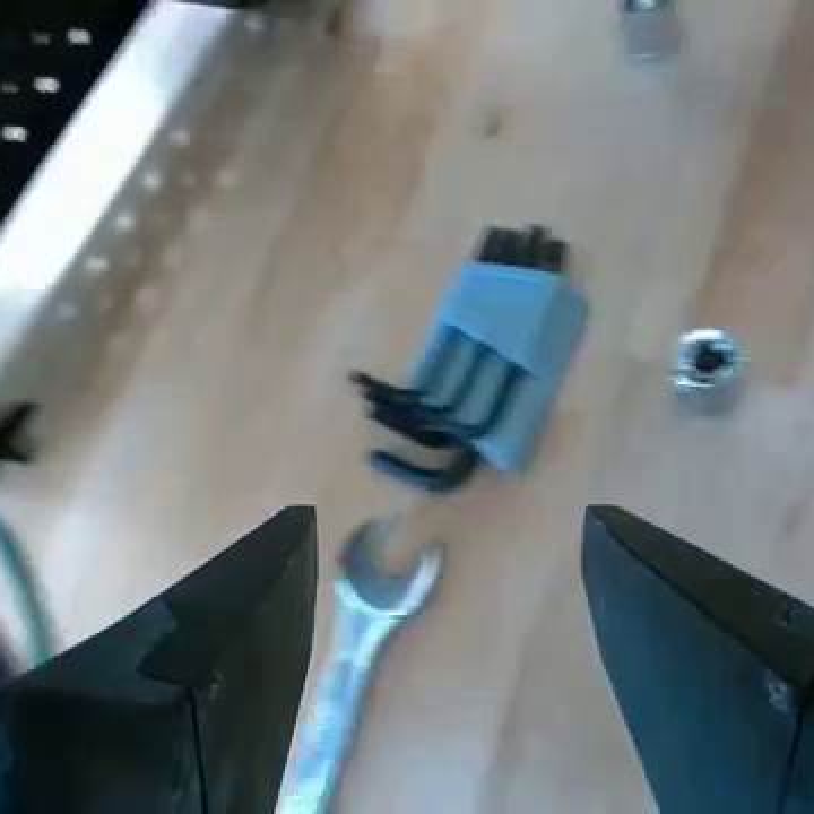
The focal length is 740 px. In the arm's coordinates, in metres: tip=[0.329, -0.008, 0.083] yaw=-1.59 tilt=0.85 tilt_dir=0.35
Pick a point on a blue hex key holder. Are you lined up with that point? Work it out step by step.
Blue hex key holder: pixel (496, 358)
Going straight down, the gripper lands at: (572, 626)
Offset right in the image ≈ -0.010 m
Offset up in the image ≈ 0.072 m
Image right, in the arm's axes = (cos(yaw), sin(yaw)) = (cos(-1.59), sin(-1.59)) = (-0.019, -1.000)
Image up, in the arm's axes = (-sin(yaw), cos(yaw)) = (1.000, -0.019)
Move = offset right · image right + offset up · image up = -0.010 · (-0.019, -1.000) + 0.072 · (1.000, -0.019) = (0.072, 0.009) m
Target = tip + move = (0.329, -0.008) + (0.072, 0.009) = (0.401, 0.001) m
Distance to move = √(0.072² + 0.009²) = 0.073 m
Lined up (within 0.02 m)? 0.073 ≥ 0.02, so no
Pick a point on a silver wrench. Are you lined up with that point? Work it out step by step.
Silver wrench: pixel (353, 622)
Going straight down, the gripper lands at: (572, 626)
Offset right in the image ≈ -0.059 m
Offset up in the image ≈ 0.005 m
Image right, in the arm's axes = (cos(yaw), sin(yaw)) = (cos(-1.59), sin(-1.59)) = (-0.019, -1.000)
Image up, in the arm's axes = (-sin(yaw), cos(yaw)) = (1.000, -0.019)
Move = offset right · image right + offset up · image up = -0.059 · (-0.019, -1.000) + 0.005 · (1.000, -0.019) = (0.006, 0.059) m
Target = tip + move = (0.329, -0.008) + (0.006, 0.059) = (0.335, 0.051) m
Distance to move = √(0.006² + 0.059²) = 0.059 m
Lined up (within 0.02 m)? 0.059 ≥ 0.02, so no
